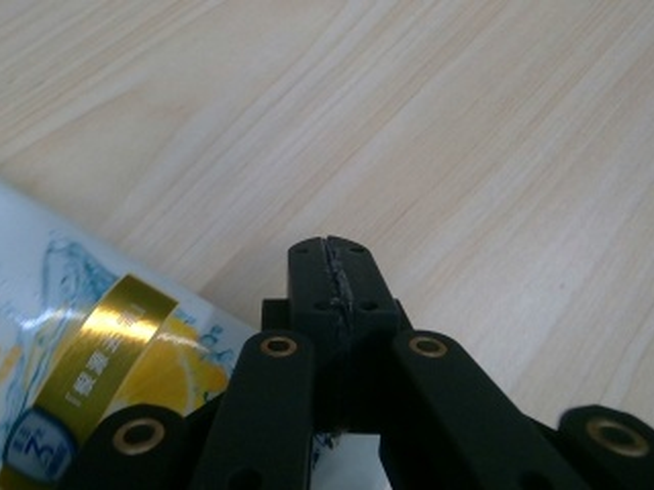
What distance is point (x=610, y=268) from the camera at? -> 0.156 metres
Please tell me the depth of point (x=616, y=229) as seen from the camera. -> 0.161 metres
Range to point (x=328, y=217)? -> 0.143 metres
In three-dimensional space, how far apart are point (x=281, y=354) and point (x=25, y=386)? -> 0.062 metres
